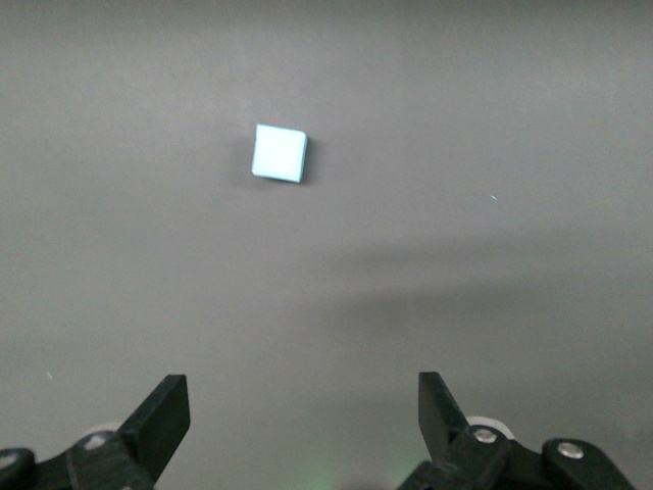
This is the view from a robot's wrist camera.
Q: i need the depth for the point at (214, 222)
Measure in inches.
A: 21.8 inches
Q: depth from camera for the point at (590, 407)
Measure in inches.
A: 25.1 inches
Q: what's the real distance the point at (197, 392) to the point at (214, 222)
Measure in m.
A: 0.270 meters
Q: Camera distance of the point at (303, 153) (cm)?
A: 47.7 centimeters
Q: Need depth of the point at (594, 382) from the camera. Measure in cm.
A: 62.7 centimeters
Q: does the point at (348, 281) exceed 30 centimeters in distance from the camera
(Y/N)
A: Y
